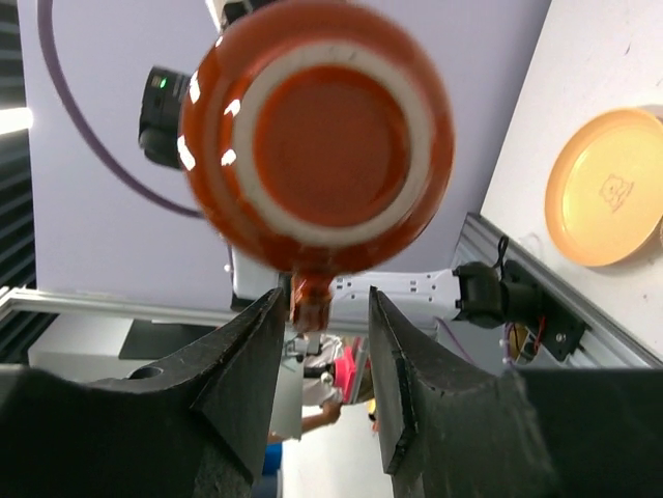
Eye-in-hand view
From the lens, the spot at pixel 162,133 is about 260mm away.
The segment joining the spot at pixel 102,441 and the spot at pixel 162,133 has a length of 252mm.
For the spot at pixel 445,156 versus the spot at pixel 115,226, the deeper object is the spot at pixel 115,226.
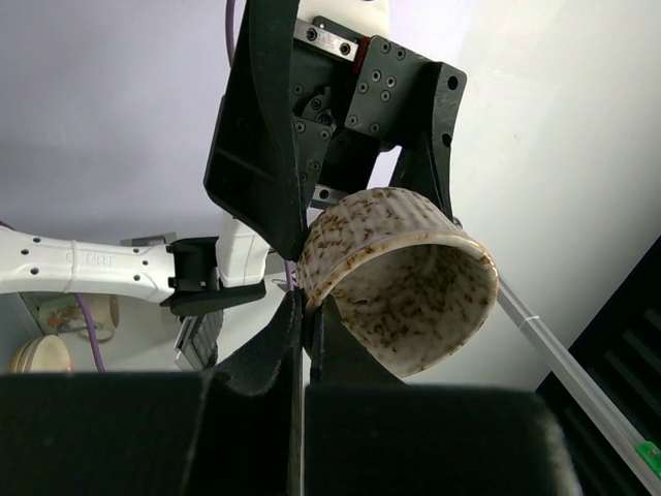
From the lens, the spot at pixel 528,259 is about 1312mm away.
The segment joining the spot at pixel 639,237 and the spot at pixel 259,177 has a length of 1670mm.
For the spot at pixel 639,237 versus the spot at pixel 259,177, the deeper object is the spot at pixel 639,237.
